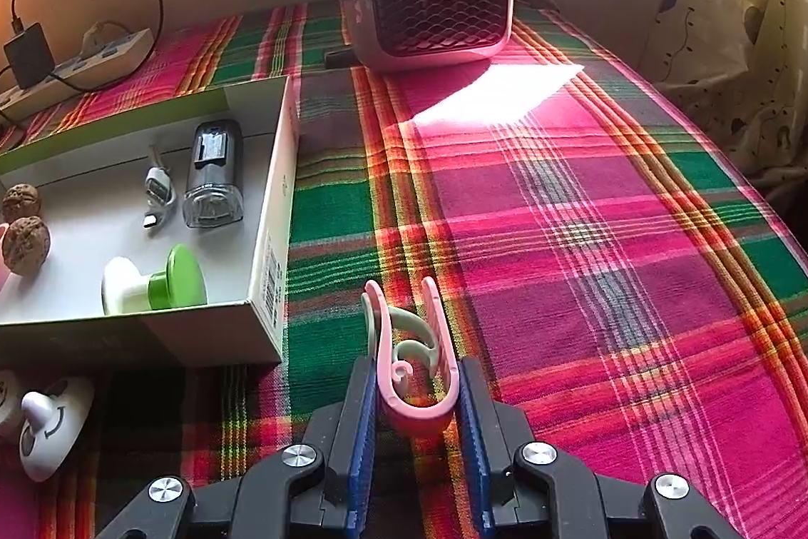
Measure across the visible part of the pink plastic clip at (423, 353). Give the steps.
True size ≈ 2.1 cm
Endpoints: (377, 363), (452, 347)
Apparent size = √((452 − 377)² + (363 − 347)²) = 77 px
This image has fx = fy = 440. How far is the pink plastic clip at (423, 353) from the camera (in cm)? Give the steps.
Depth = focal length × true size ÷ apparent size = 440 × 2.1 ÷ 77 = 12.0 cm
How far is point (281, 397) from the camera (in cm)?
13.4
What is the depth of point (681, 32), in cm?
47.3
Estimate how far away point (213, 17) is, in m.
0.43
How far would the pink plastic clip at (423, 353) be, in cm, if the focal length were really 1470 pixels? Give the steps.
Depth = focal length × true size ÷ apparent size = 1470 × 2.1 ÷ 77 = 40.1 cm
